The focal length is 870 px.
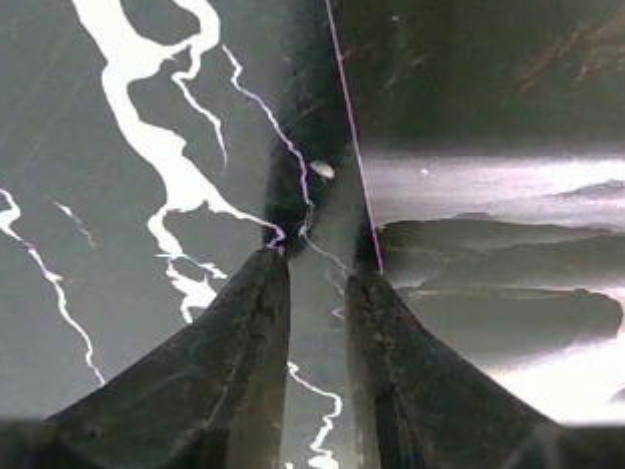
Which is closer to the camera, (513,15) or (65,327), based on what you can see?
(513,15)

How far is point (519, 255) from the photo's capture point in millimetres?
138

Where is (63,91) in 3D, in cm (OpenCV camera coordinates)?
(-3.7, -2.1, 12.7)

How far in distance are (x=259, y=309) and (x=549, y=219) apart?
0.047 meters

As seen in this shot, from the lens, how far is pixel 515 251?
0.451 ft

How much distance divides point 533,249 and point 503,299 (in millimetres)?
15

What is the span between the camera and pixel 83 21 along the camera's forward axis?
0.379 ft

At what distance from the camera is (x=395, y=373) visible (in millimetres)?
92

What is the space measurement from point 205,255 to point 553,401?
73mm

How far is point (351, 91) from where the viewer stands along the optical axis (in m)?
0.117

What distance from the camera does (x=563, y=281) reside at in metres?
0.141

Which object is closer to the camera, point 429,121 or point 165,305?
point 429,121

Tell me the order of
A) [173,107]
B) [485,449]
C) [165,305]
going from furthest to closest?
[165,305]
[173,107]
[485,449]

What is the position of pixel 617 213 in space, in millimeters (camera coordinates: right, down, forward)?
(45, -3, 126)

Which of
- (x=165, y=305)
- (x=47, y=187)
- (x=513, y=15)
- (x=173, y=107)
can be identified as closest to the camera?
(x=513, y=15)

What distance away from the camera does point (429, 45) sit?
4.26 inches

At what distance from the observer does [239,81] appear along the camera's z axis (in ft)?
0.391

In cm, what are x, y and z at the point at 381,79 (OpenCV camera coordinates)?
(0.9, -2.1, 11.4)

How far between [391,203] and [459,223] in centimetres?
1.1

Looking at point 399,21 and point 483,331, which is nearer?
point 399,21

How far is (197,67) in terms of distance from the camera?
0.118 m

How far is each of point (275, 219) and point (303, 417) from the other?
0.068 m
